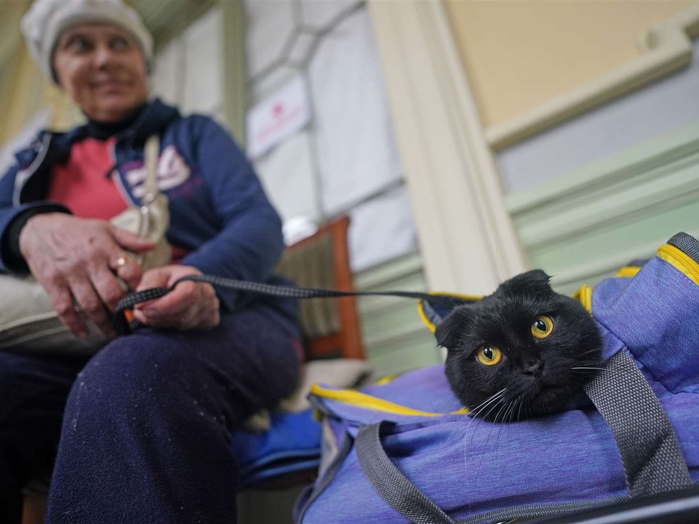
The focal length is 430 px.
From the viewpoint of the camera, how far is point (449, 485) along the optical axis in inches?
13.0

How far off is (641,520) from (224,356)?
0.41 m

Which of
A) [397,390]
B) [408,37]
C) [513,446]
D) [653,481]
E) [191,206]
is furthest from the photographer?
[408,37]

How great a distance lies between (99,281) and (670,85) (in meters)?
0.81

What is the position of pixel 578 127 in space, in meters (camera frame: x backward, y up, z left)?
(-0.71, 0.22, -0.38)

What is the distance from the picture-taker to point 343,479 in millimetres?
412

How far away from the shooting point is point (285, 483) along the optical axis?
603 millimetres

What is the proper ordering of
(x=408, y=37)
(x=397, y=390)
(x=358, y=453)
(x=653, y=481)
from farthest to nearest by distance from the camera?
(x=408, y=37) → (x=397, y=390) → (x=358, y=453) → (x=653, y=481)

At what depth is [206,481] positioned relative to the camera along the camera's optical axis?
40 centimetres

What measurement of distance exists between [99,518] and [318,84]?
1.18m

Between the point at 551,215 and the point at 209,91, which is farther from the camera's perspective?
the point at 209,91

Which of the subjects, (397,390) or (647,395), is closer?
(647,395)

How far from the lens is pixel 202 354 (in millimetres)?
476

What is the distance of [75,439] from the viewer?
38 cm

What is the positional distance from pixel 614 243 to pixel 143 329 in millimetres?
656

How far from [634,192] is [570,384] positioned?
44 cm

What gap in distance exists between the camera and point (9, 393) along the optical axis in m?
0.49

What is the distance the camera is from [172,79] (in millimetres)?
1757

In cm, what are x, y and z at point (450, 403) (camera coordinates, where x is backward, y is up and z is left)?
(-43, -14, -10)

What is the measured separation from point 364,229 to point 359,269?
99 millimetres

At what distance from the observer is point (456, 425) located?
1.19 ft

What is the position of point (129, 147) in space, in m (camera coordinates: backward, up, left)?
(-0.75, 0.20, 0.38)

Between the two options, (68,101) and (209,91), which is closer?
(209,91)
